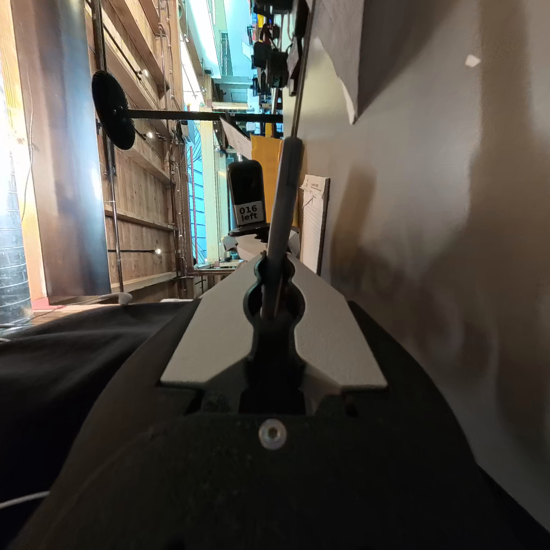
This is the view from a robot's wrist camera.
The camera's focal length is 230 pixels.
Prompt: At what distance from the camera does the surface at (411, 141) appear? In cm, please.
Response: About 14.7 cm.

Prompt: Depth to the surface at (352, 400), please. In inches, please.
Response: About 2.4 in.

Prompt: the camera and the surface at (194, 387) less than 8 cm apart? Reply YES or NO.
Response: YES.

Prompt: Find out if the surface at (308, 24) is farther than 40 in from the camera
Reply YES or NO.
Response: NO.

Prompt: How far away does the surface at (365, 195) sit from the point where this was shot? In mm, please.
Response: About 210 mm.

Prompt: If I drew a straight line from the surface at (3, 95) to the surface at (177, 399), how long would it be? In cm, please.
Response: About 255.8 cm.

